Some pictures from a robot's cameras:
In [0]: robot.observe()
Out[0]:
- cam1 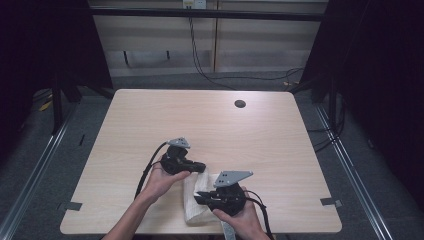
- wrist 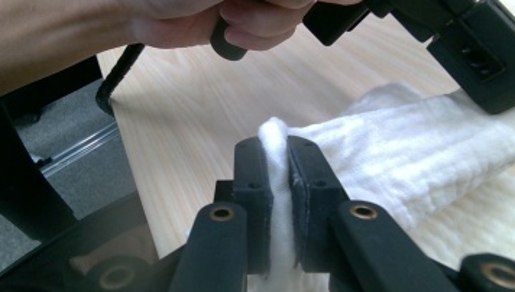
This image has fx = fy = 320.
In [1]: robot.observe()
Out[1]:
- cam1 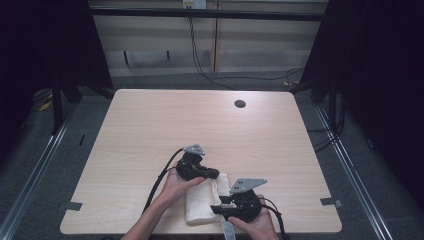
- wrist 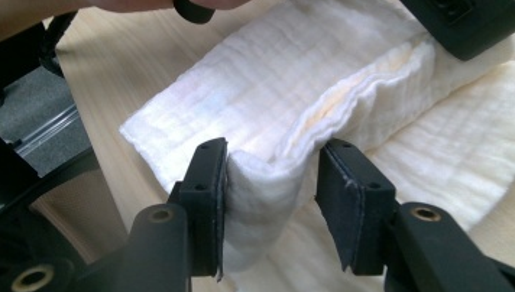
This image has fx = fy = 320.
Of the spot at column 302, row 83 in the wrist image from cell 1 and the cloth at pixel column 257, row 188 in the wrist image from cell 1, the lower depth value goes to the cloth at pixel column 257, row 188 in the wrist image from cell 1.
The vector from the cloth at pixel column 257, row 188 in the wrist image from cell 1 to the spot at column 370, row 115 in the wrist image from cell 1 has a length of 0.053 metres.
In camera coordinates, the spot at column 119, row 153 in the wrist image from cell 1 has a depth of 0.178 metres.
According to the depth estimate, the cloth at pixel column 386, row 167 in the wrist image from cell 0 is 0.129 metres from the camera.
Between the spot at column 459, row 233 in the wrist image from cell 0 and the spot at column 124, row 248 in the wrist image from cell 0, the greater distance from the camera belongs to the spot at column 124, row 248 in the wrist image from cell 0.
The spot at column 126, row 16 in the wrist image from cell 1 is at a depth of 0.254 metres.
